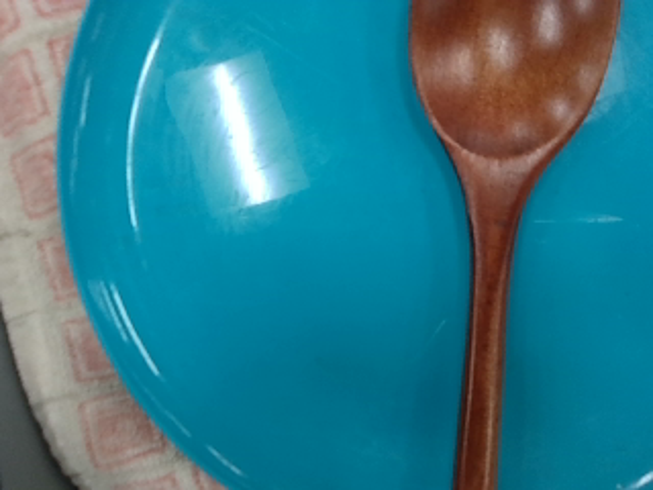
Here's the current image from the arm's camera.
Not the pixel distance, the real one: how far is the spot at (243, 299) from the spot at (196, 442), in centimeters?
3.5 centimeters.
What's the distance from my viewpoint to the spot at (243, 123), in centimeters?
14.8 centimeters.
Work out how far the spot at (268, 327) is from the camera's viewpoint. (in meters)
0.150 meters.
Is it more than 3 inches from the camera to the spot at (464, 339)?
Yep.
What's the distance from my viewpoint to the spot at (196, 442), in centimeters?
14.9 centimeters.
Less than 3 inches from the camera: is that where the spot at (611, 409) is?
Nope.
